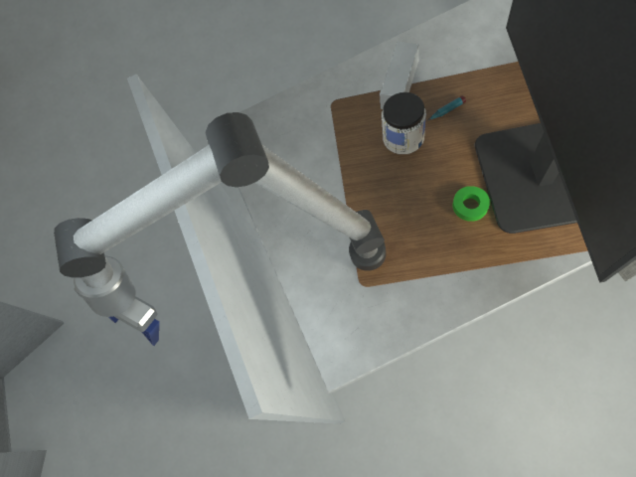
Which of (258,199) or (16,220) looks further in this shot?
(16,220)

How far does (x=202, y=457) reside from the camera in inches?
61.02

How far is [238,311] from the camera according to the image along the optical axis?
782 mm

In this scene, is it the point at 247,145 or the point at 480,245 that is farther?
the point at 480,245

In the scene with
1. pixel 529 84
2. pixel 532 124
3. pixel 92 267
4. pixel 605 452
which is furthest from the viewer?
pixel 605 452

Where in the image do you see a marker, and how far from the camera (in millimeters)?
(448,107), 978 millimeters

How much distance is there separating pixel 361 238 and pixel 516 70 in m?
0.56

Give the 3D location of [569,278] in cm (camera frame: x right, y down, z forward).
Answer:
(84.1, 13.4, 156.3)

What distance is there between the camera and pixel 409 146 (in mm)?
941

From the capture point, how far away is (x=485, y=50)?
1.04 metres

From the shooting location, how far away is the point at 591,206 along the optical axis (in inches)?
26.40

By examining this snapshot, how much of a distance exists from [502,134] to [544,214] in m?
0.19

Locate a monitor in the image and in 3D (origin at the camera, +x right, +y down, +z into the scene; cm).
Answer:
(578, 127), at (37.2, -15.8, 66.8)

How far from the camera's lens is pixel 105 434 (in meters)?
1.63

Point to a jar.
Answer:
[403, 122]

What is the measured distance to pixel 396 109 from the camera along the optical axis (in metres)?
0.90

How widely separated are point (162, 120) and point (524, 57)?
68.5 centimetres

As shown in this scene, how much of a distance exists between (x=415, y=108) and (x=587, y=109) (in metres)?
0.32

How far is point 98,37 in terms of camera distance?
2.39 m

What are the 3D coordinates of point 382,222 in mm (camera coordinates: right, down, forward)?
(127, -32, 924)
